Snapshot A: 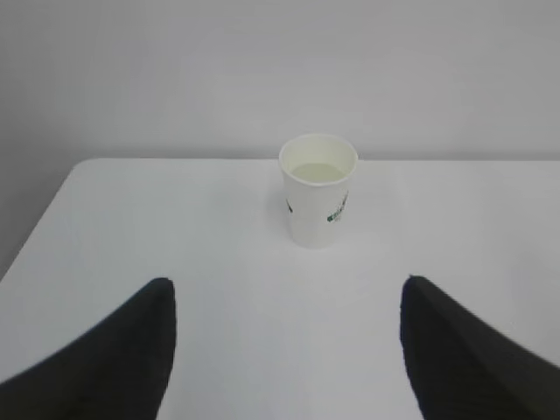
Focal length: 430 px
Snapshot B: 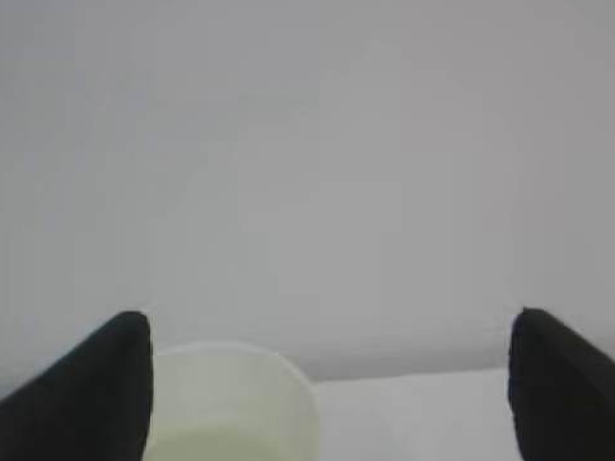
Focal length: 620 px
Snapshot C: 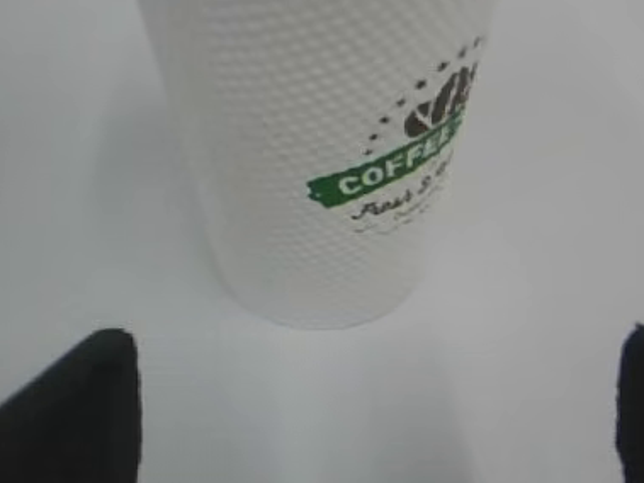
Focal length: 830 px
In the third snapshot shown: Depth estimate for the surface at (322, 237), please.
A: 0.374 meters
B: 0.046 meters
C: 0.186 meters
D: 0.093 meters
C: 0.186 meters
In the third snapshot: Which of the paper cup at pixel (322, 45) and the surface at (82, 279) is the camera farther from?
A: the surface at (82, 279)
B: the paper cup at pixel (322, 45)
A: the surface at (82, 279)
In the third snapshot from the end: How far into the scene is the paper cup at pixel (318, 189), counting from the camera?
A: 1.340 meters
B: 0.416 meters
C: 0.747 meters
B: 0.416 meters
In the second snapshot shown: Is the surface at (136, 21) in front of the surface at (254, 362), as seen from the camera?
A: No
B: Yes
A: No
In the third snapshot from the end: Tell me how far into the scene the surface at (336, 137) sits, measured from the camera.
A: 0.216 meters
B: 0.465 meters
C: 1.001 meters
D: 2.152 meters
B: 0.465 meters
